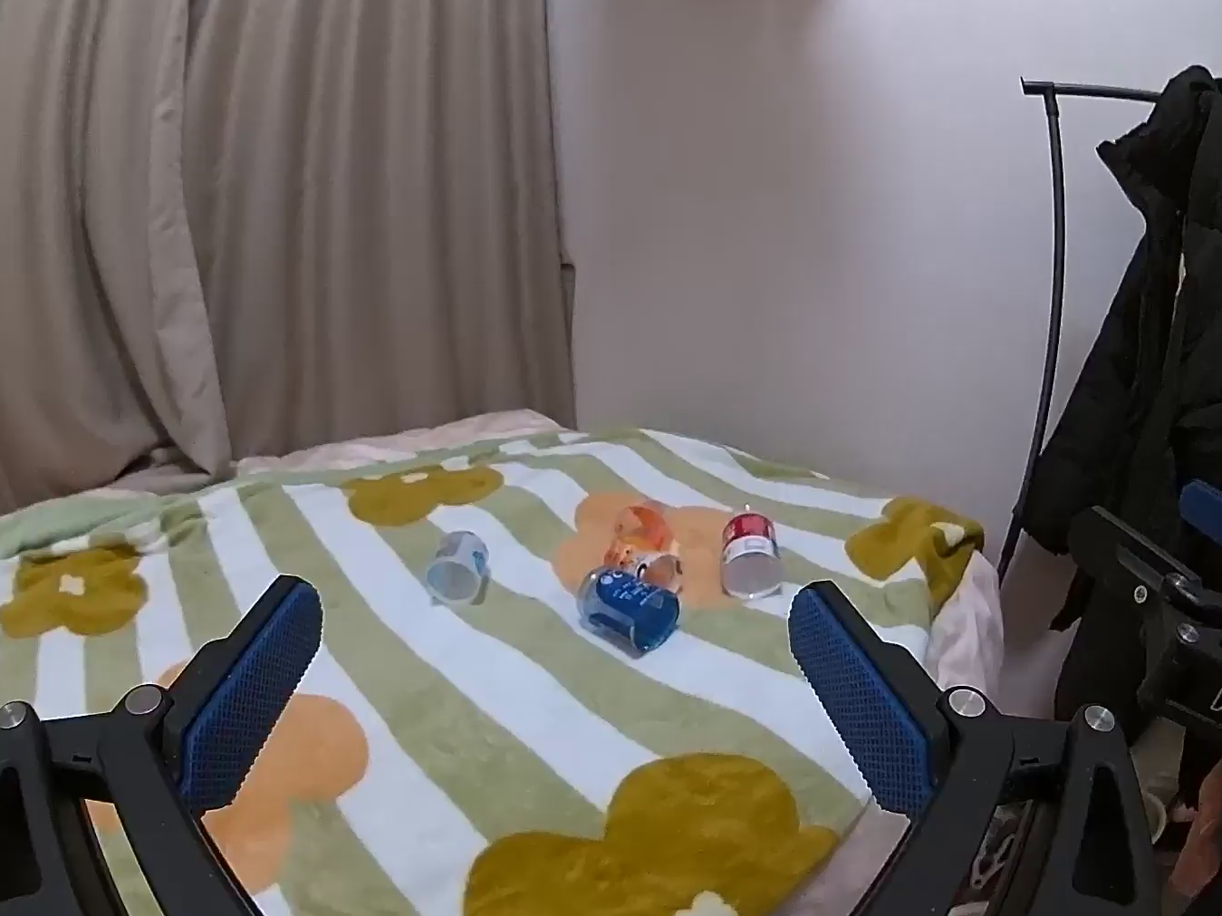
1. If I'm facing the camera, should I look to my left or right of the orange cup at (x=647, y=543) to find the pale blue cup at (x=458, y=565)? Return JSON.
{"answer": "right"}
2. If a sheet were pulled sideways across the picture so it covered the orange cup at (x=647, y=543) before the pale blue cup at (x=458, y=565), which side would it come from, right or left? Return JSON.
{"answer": "right"}
